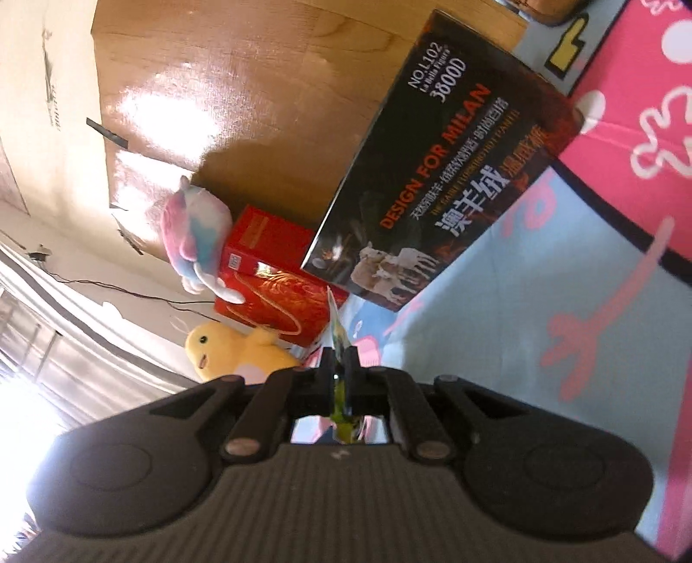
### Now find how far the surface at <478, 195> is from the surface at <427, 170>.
roughly 2.9 centimeters

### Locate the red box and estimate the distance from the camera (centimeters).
<277, 276>, 45.5 centimeters

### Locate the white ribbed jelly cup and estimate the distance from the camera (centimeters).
I can't answer that: there isn't a white ribbed jelly cup in the photo.

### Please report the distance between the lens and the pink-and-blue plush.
roughly 42.9 centimeters

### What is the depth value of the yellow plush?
roughly 52.6 centimeters

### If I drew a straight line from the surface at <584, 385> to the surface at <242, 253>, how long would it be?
roughly 42.3 centimeters

